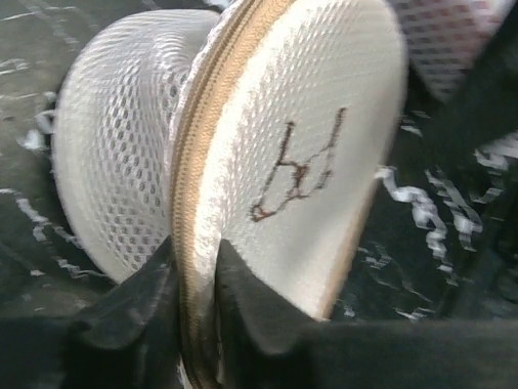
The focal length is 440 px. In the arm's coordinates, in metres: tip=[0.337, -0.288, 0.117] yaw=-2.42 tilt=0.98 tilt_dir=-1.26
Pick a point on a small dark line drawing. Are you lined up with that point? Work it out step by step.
Small dark line drawing: at (301, 168)
Going straight down, the gripper lands at: (104, 226)
Offset right in the picture ≈ 0.043 m
Offset up in the picture ≈ 0.028 m
Picture right, in the arm's axes = (cos(yaw), sin(yaw)) = (cos(-2.42), sin(-2.42)) = (-0.751, -0.661)
Picture up, in the arm's axes = (-sin(yaw), cos(yaw)) = (0.661, -0.751)
Move = offset right × picture right + offset up × picture up = 0.043 × (-0.751, -0.661) + 0.028 × (0.661, -0.751) = (-0.014, -0.049) m
New position = tip + move = (0.337, -0.288) + (-0.014, -0.049) = (0.323, -0.337) m
Length of the move = √((-0.014)² + (-0.049)²) = 0.051 m
Lined up (within 0.02 m)? 0.051 ≥ 0.02, so no
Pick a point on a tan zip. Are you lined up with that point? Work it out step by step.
Tan zip: at (193, 168)
Going straight down, the gripper lands at: (104, 226)
Offset right in the picture ≈ -0.022 m, ignoring height (the point only appears right of the landing spot because of the viewpoint)
Offset up in the picture ≈ 0.025 m
Picture right, in the arm's axes = (cos(yaw), sin(yaw)) = (cos(-2.42), sin(-2.42)) = (-0.751, -0.661)
Picture up, in the arm's axes = (-sin(yaw), cos(yaw)) = (0.661, -0.751)
Move = offset right × picture right + offset up × picture up = -0.022 × (-0.751, -0.661) + 0.025 × (0.661, -0.751) = (0.033, -0.004) m
New position = tip + move = (0.337, -0.288) + (0.033, -0.004) = (0.370, -0.292) m
Length of the move = √(0.033² + (-0.004)²) = 0.033 m
Lined up (within 0.02 m)? 0.033 ≥ 0.02, so no
